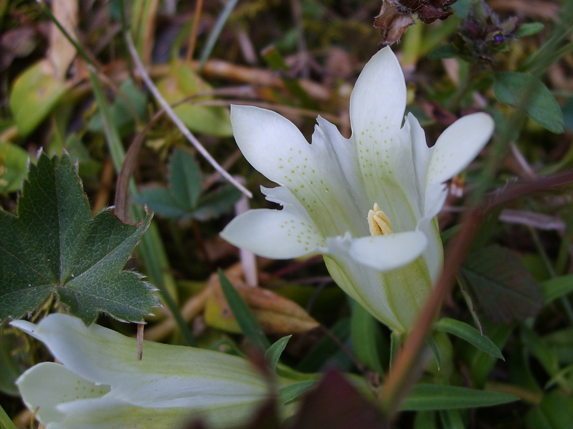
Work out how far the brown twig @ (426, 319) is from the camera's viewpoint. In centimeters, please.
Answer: 6.8 cm
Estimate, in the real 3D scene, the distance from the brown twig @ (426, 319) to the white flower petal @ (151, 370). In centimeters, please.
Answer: 3.9 cm
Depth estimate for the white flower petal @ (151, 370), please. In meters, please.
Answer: 0.088 m
